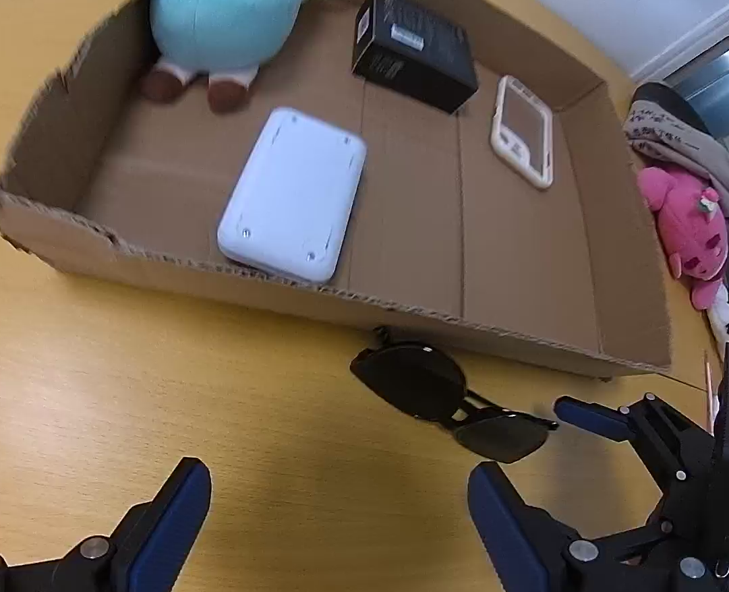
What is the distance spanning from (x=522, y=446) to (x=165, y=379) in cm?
20.8

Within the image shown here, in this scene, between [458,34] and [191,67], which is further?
[458,34]

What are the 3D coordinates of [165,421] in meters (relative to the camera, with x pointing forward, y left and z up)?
(0.177, 0.096, -0.059)

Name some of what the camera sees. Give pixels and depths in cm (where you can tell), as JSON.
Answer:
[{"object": "pink plush toy", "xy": [685, 228]}, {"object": "white phone case", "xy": [523, 131], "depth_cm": 37.6}, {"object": "black box", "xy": [412, 56], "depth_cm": 27.9}, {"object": "tray", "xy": [79, 235], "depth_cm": 12.0}]

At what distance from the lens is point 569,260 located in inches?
13.52

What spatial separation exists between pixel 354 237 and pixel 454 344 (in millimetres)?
88

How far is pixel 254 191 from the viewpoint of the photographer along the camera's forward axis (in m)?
0.203

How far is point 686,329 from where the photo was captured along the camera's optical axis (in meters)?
0.454

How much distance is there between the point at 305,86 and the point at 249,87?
0.139ft

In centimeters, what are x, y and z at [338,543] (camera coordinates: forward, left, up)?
(19.1, 1.2, -13.0)

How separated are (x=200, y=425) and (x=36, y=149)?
0.155 m

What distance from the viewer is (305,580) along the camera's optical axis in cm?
17.6

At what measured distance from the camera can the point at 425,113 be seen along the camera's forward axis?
32.2cm

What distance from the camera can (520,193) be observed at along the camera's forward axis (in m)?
0.342

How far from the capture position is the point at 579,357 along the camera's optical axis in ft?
0.749

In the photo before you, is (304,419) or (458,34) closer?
(304,419)

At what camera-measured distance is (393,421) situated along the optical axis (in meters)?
0.227

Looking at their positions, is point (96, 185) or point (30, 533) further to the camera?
point (96, 185)
